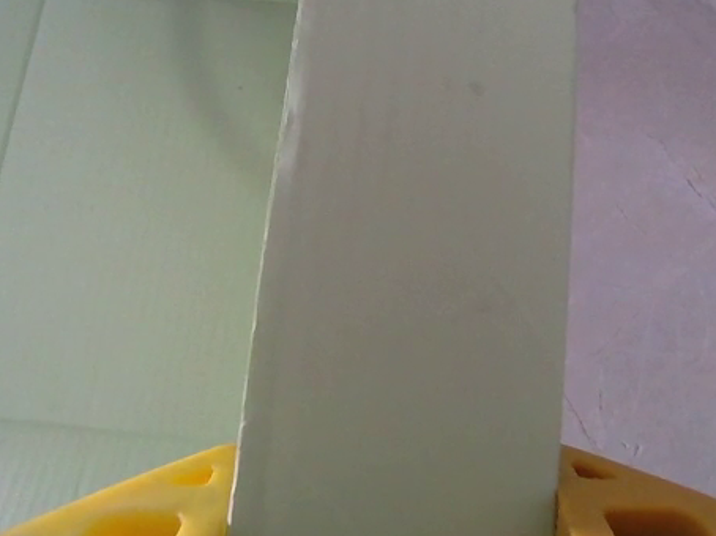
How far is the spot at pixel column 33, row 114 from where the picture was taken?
~176 millimeters
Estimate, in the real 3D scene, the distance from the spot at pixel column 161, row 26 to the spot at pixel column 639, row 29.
~189 millimeters
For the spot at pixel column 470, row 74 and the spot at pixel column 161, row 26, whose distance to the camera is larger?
the spot at pixel column 161, row 26
